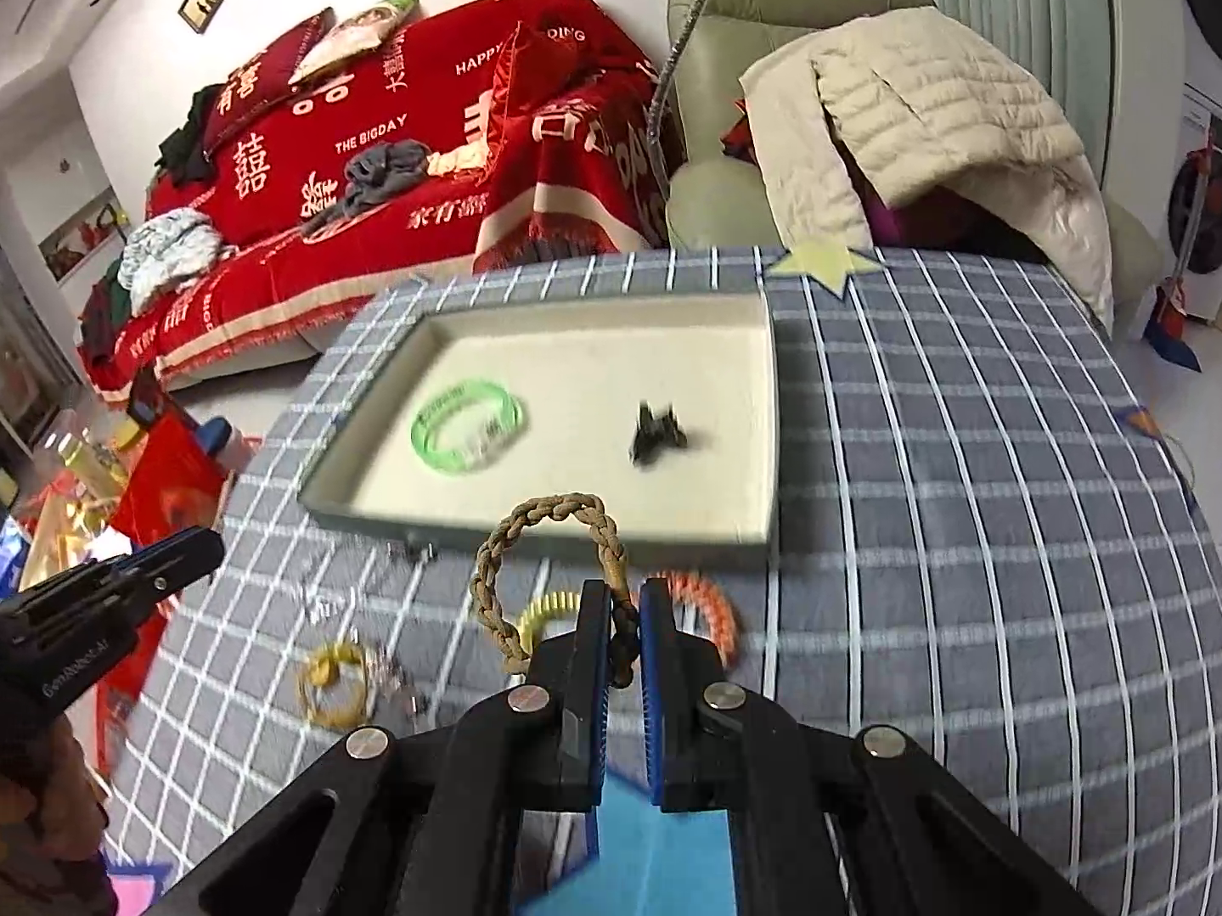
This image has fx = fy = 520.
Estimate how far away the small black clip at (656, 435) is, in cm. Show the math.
Physical size ~ 3.3 cm
Opposite edges: (635, 431), (688, 443)
Size in pixels = sqrt((688 - 635)**2 + (443 - 431)**2) = 54 px
Distance = focal length * physical size / size in pixels = 520 * 3.3 / 54 = 31.8 cm
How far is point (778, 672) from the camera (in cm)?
21.5
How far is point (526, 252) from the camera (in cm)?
102.1
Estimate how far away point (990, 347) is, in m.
0.322
